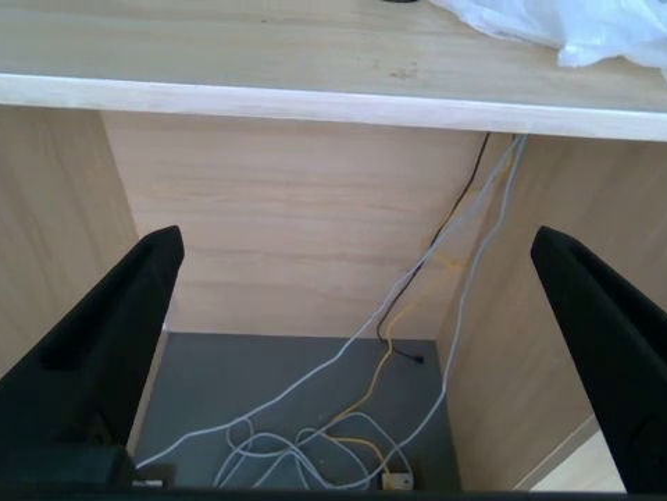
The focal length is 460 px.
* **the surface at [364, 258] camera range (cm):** 105.3
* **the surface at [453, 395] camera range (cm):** 110.3
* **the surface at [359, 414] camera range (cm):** 112.4
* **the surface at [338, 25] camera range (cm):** 30.1
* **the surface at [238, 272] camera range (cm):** 108.5
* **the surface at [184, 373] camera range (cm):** 117.5
